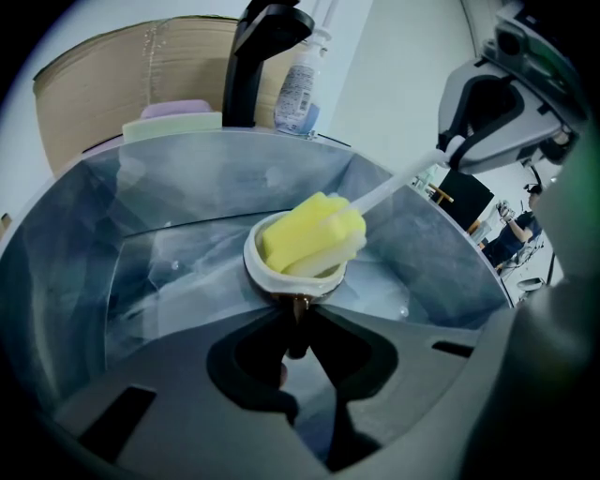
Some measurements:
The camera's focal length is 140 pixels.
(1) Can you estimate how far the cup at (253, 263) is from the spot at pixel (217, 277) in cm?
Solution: 7.4 centimeters
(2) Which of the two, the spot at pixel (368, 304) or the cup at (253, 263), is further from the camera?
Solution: The spot at pixel (368, 304)
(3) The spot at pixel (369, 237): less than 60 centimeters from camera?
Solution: Yep
